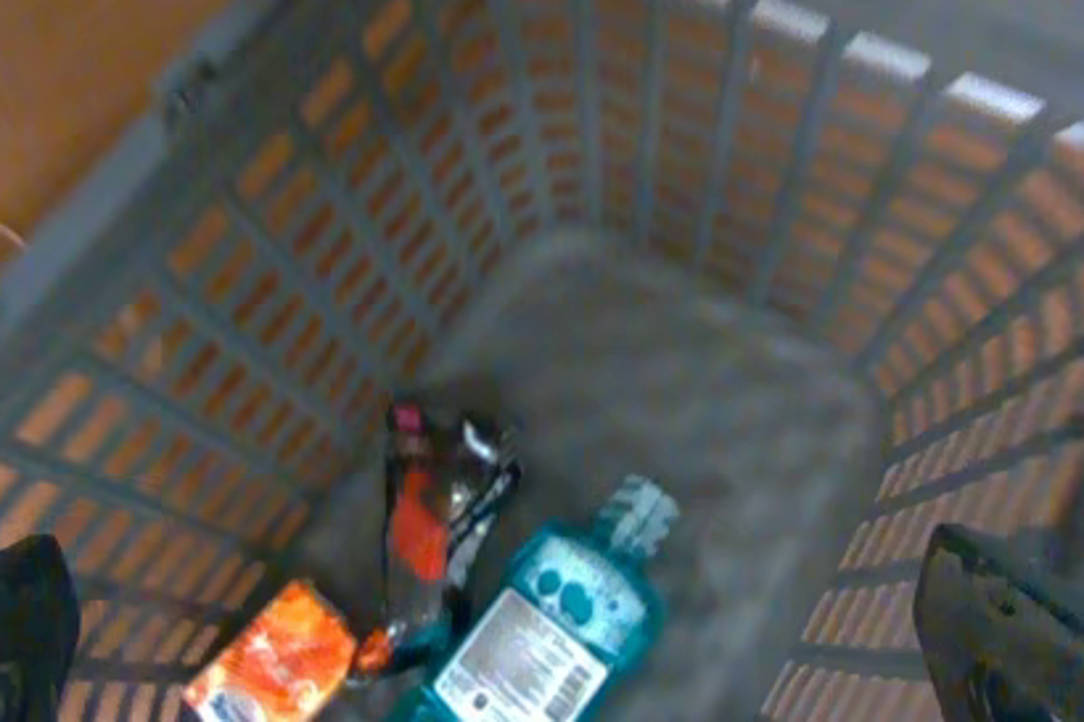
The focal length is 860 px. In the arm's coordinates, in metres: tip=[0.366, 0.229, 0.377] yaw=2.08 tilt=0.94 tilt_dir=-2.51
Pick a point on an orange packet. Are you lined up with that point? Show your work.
Orange packet: at (268, 683)
Where the gripper would land, going straight down: (610, 683)
Gap right in the image ≈ -0.160 m
Gap up in the image ≈ -0.001 m
Image right, in the arm's axes = (cos(yaw), sin(yaw)) = (cos(2.08), sin(2.08)) = (-0.487, 0.873)
Image up, in the arm's axes = (-sin(yaw), cos(yaw)) = (-0.873, -0.487)
Move = gap right × image right + gap up × image up = -0.160 × (-0.487, 0.873) + (-0.001) × (-0.873, -0.487) = (0.079, -0.139) m
Goal = tip + move = (0.366, 0.229) + (0.079, -0.139) = (0.445, 0.090) m
Length of the move = √(0.079² + (-0.139)²) = 0.160 m
Lined up (within 0.02 m)? 0.160 ≥ 0.02, so no
